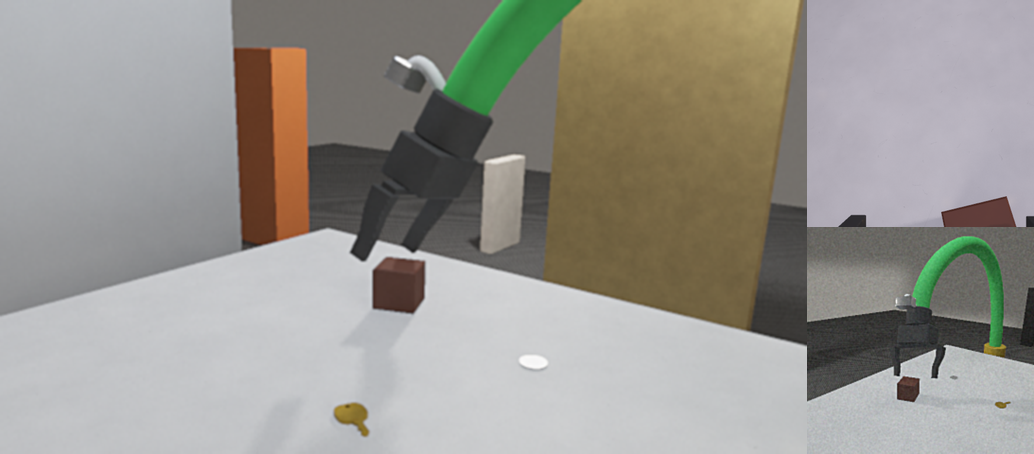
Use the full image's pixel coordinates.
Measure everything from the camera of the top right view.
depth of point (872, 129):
27.1cm
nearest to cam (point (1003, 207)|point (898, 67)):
point (1003, 207)
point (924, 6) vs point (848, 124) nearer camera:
point (848, 124)
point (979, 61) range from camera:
27.2cm
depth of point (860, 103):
28.8cm
